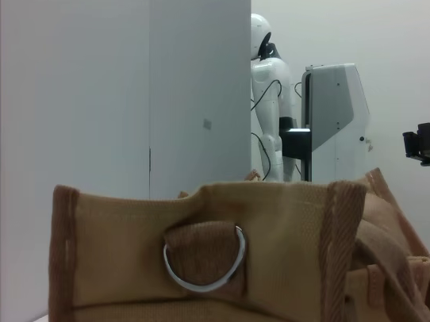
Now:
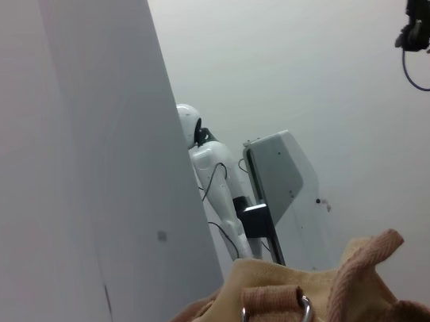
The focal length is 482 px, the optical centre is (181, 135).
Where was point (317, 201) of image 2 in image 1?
[361, 138]
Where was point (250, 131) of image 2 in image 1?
[316, 57]
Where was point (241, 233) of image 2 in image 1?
[278, 150]
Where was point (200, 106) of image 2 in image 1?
[272, 22]
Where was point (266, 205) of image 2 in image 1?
[310, 130]
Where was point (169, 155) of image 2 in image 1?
[231, 55]
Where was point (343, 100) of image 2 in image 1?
[421, 47]
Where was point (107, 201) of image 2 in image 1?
[167, 81]
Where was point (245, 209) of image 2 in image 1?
[289, 130]
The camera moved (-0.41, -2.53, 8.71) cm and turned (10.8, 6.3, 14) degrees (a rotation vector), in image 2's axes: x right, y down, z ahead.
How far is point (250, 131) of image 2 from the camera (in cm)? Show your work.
Same point in image 1: (316, 57)
Lens distortion: small
Without the rotation = (316, 57) rotated by (-10.8, -6.3, -14) degrees = (248, 126)
Disparity in y = 126 - 131 = -5 px, too small to triangulate
Depth by eye ≈ 270.2 cm
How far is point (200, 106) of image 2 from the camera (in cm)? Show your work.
Same point in image 1: (272, 22)
Lens distortion: small
Without the rotation = (272, 22) rotated by (-10.8, -6.3, -14) degrees = (199, 103)
Disparity in y = 103 - 106 = -3 px, too small to triangulate
Depth by eye ≈ 283.5 cm
